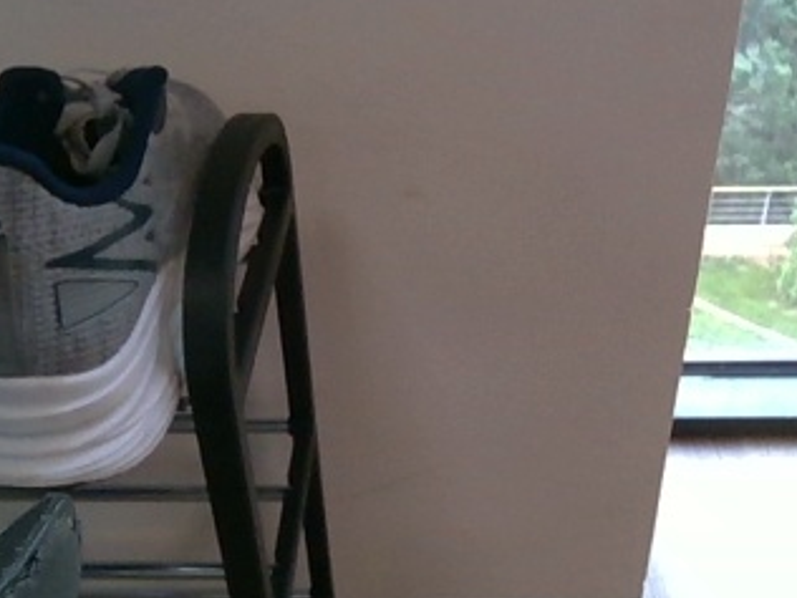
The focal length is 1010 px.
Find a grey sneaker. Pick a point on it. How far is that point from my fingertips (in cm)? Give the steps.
Where the fingertips would meet: pixel (495, 532), depth ≈ 10.0 cm
Grey sneaker: pixel (54, 218), depth ≈ 31.3 cm
Ahead = object depth − fingertip depth = 31.3 − 10.0 = 21.3 cm
Right of the fingertips ≈ -12.1 cm
Down from the fingertips ≈ -5.0 cm
Distance = √(ahead² + right² + down²) = √(21.3² + (-12.1)² + (-5.0)²) = 25.0 cm
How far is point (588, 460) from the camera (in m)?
0.68
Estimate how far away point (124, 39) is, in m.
0.50
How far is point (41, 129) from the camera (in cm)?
33.4
